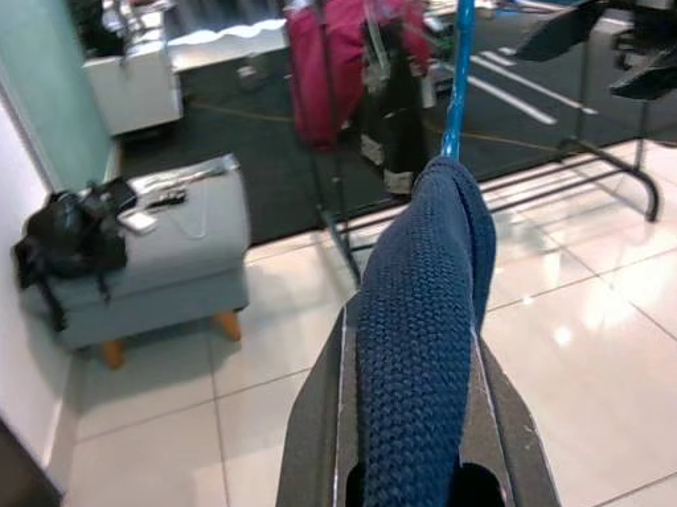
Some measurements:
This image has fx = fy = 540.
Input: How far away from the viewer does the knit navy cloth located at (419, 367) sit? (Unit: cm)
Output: about 7 cm
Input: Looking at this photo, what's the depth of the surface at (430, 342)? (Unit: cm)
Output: about 7 cm
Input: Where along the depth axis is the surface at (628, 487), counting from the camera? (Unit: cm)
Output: about 100 cm
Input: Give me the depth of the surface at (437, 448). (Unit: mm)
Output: about 66 mm
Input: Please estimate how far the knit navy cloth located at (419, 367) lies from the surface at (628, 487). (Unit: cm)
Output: about 116 cm
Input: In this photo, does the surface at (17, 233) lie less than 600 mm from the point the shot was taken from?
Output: nope
